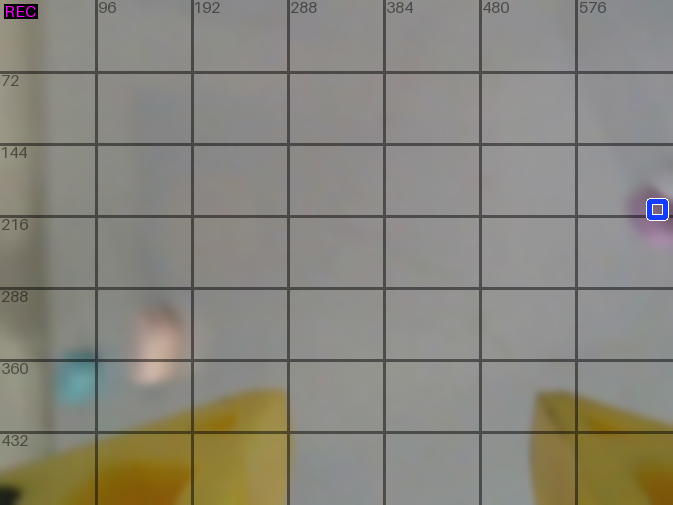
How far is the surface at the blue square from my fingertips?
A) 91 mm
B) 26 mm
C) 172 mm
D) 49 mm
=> C
